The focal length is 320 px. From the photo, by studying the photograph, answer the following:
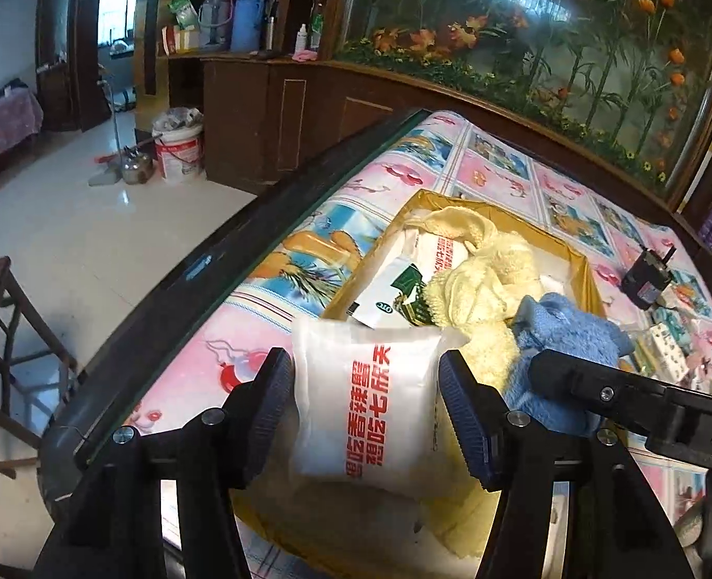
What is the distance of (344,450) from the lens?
0.338 ft

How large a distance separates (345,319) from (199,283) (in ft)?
0.360

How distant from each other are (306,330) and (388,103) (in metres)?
1.332

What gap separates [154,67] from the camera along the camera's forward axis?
4.154 ft

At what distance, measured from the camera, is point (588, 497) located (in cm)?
4.5

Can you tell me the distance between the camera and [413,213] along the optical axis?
0.268 m

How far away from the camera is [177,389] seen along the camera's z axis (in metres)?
0.151

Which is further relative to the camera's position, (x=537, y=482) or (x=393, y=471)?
(x=393, y=471)

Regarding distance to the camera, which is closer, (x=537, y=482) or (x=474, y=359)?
(x=537, y=482)

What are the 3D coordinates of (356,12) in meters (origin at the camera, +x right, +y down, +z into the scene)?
(-0.010, -1.191, 0.999)

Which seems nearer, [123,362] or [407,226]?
[123,362]

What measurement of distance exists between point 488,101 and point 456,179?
3.347 ft

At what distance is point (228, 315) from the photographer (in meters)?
0.190

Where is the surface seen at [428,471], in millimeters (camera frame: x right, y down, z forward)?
(26, 68, 103)

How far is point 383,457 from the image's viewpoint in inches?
4.03

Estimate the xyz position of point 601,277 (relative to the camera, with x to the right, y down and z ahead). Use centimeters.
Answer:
(30.1, -1.3, 30.9)

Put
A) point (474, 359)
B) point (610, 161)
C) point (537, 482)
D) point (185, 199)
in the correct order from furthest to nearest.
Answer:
point (185, 199), point (610, 161), point (474, 359), point (537, 482)

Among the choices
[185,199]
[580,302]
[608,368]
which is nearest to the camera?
[608,368]

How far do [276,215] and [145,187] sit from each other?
174.4 centimetres

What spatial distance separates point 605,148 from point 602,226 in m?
1.000

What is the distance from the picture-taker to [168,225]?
129.9 centimetres

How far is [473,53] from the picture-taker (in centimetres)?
96.7

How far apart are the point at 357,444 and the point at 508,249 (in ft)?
0.642
